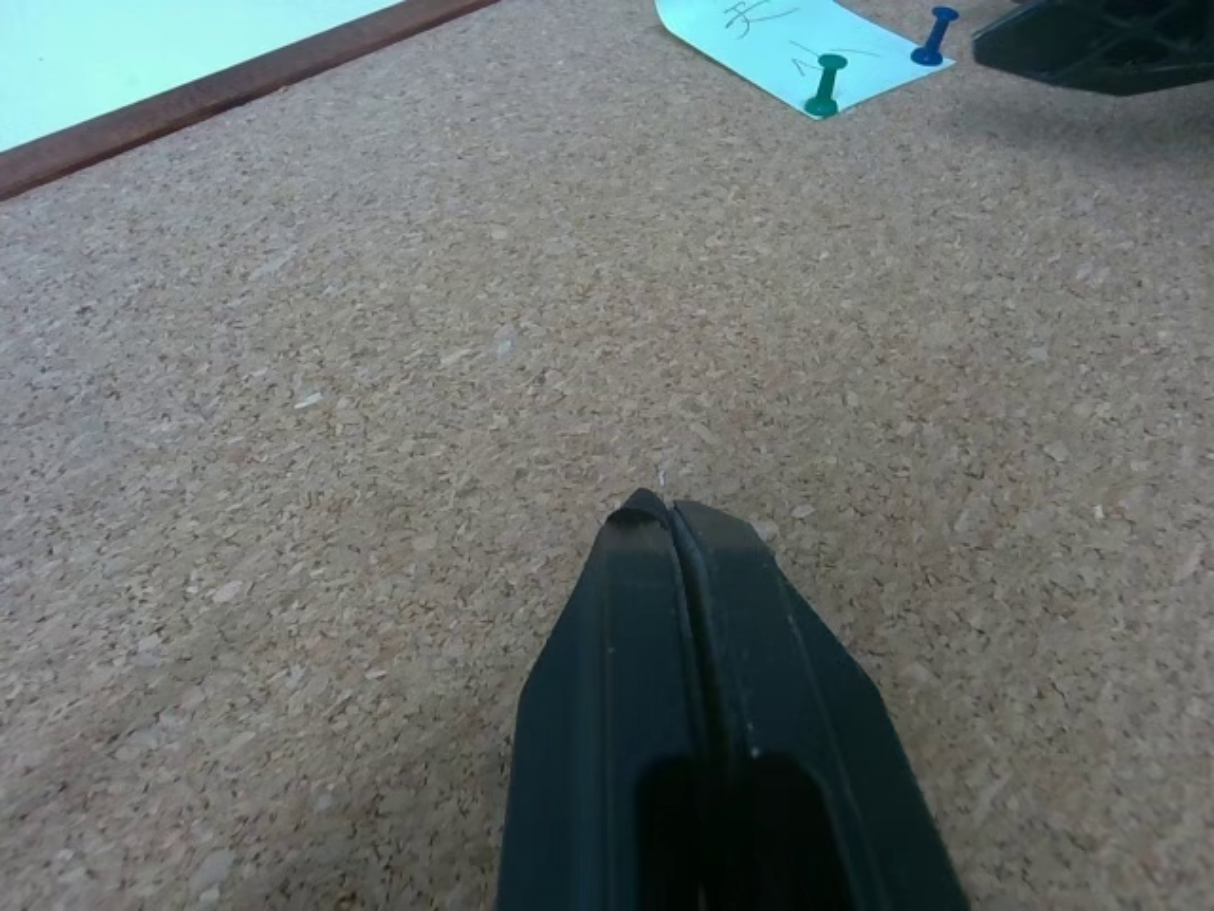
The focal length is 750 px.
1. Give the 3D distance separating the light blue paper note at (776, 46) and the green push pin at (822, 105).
0.034 m
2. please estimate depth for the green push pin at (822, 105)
0.178 m
